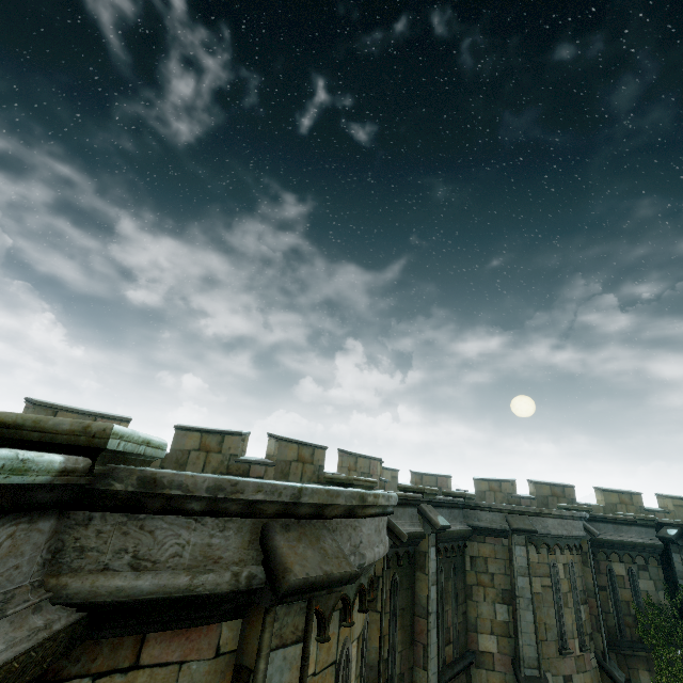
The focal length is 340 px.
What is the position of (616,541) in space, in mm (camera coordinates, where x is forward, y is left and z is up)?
(14555, -11712, -8528)

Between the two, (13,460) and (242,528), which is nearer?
(13,460)

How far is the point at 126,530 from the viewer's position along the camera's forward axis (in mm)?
2420

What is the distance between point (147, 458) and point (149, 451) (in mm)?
105

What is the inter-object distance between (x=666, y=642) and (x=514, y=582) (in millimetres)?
8450

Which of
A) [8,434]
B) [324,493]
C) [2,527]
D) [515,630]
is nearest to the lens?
[2,527]

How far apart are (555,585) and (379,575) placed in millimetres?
10004

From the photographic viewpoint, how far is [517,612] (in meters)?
11.0

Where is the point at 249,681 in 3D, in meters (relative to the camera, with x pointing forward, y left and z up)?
(2.68, 0.72, -2.66)

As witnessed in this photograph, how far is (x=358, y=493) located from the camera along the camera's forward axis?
3859 mm

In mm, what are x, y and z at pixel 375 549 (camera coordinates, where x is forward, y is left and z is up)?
(4441, -437, -2700)

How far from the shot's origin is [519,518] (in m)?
12.1

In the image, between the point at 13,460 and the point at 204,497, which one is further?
the point at 204,497

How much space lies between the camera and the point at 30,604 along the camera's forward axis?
1952 millimetres

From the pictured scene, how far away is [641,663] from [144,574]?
789 inches

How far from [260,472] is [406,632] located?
5.67m

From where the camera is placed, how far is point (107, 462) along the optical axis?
2.38 meters

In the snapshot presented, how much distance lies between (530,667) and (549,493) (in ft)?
33.1

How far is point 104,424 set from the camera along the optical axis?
2295 mm

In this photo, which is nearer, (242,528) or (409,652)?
(242,528)

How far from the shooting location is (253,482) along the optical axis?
2889 millimetres

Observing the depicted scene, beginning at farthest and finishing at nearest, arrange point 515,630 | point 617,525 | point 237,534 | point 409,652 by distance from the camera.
point 617,525
point 515,630
point 409,652
point 237,534

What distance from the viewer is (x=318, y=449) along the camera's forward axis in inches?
491
